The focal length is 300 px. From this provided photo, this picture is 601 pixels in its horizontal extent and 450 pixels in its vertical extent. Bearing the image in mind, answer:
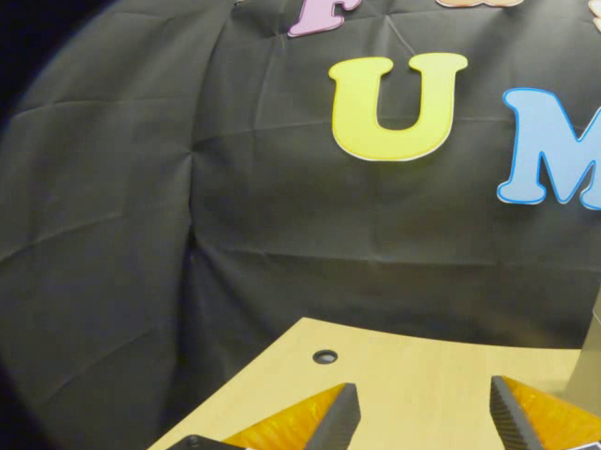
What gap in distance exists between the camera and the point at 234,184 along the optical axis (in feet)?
3.10

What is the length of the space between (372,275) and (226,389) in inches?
19.31

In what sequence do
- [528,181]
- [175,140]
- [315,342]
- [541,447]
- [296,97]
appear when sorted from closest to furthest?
[541,447], [528,181], [315,342], [296,97], [175,140]

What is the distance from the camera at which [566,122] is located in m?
0.45

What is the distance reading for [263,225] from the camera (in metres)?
0.91

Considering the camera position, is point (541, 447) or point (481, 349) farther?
point (481, 349)

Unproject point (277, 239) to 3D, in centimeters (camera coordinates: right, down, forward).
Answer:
(-6.9, 4.6, 88.8)

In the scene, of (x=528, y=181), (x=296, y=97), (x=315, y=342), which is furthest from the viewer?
(x=296, y=97)

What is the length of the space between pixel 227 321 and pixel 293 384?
62.7 cm

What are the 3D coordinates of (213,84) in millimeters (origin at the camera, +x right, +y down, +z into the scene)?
(-371, -572, 960)

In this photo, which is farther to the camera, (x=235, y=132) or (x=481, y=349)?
(x=235, y=132)

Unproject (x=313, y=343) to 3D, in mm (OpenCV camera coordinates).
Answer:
(16, 320, 666)

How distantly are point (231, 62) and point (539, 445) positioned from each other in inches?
47.22

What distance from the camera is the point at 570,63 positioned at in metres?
0.41

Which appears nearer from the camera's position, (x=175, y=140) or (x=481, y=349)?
(x=481, y=349)

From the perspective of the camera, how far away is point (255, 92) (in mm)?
868

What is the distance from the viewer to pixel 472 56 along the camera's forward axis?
1.806 feet

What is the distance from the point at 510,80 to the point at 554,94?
0.388 feet

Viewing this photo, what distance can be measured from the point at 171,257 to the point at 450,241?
87.2cm

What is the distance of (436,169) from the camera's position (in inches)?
25.02

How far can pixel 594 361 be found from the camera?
0.20 meters

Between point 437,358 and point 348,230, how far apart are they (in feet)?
1.40

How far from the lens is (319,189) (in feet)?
2.60
